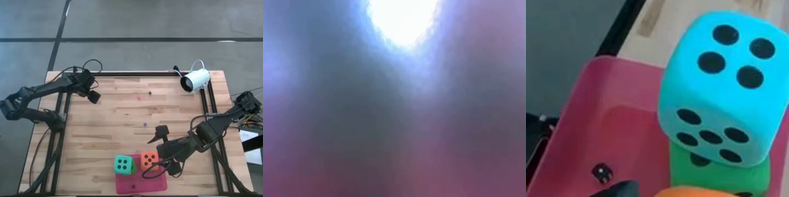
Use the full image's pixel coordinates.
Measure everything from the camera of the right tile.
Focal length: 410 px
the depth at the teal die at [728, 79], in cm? 24.7
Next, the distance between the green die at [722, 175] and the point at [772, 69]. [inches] 3.7
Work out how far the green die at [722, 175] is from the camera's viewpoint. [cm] 29.9
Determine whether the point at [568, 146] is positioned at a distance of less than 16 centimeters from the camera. no
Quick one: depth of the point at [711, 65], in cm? 25.3
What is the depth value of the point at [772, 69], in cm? 25.1
